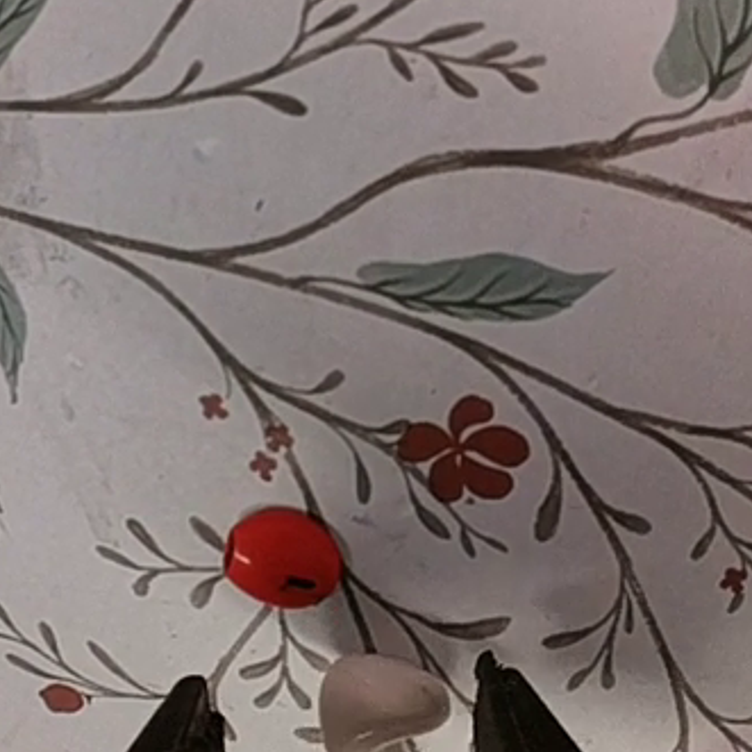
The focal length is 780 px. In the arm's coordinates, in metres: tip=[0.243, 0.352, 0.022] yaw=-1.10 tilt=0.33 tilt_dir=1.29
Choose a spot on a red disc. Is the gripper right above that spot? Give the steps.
Red disc: at (280, 555)
Going straight down, the gripper lands at: (369, 646)
Gap right in the picture ≈ -0.012 m
Gap up in the picture ≈ 0.016 m
Picture right, in the arm's axes = (cos(yaw), sin(yaw)) = (cos(-1.10), sin(-1.10)) = (0.454, -0.891)
Picture up, in the arm's axes = (-sin(yaw), cos(yaw)) = (0.891, 0.454)
Move = gap right · picture right + gap up · picture up = -0.012 · (0.454, -0.891) + 0.016 · (0.891, 0.454) = (0.009, 0.018) m
New position = tip + move = (0.243, 0.352) + (0.009, 0.018) = (0.252, 0.370) m
Distance to move = √(0.009² + 0.018²) = 0.02012 m
Lined up (within 0.02 m)? 0.02012 ≥ 0.02, so no
